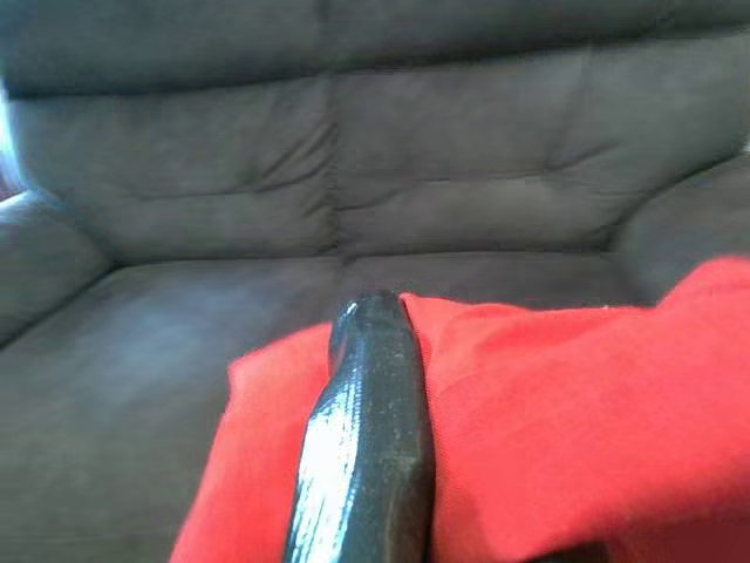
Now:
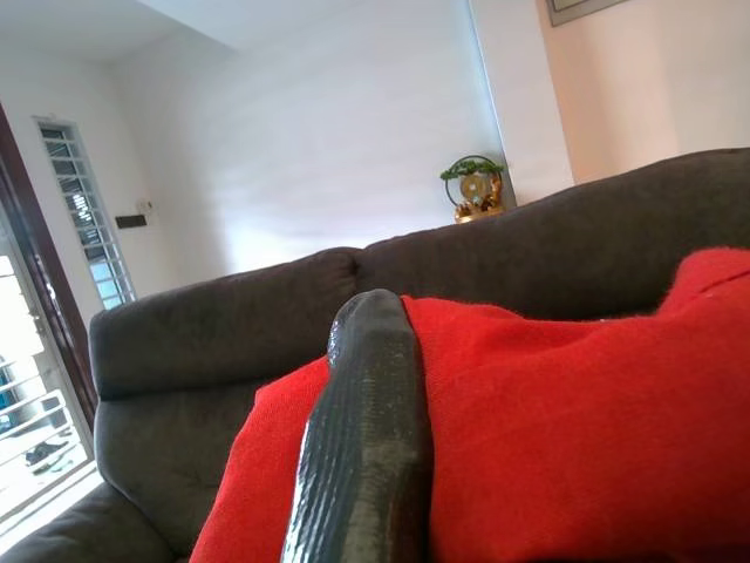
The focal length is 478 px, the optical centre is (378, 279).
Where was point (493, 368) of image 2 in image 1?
on the gripper
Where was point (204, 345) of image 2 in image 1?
[136, 35]
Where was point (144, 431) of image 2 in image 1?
[67, 134]
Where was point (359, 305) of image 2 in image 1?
on the gripper
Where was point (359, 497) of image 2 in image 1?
moved
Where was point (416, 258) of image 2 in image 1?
out of view
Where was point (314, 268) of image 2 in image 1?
out of view
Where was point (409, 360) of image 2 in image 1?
on the gripper
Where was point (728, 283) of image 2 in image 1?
on the gripper
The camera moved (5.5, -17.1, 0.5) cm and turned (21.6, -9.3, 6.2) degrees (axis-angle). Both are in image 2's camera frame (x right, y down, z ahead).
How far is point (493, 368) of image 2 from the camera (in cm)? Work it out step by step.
Match in image 1: it moves with the camera, so can't triangulate
Estimated depth ≈ 6.2 cm
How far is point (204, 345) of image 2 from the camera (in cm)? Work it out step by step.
Match in image 1: (136, 35)
Lens distortion: small
Without the rotation = (136, 35) rotated by (-21.6, 9.3, -6.2) degrees = (233, 260)
Shift in y = 260 - 345 = -85 px
Pixels from centre = 260 - 279 = -19 px
Depth = (focal length * move down - pixels from centre * move ahead) / shift = (478 * (-17.1) - (-19) * 0.5) / (-85) = (-8173.8 - (-9.5)) / (-85) = -8164.3 / (-85) = 96.1 cm
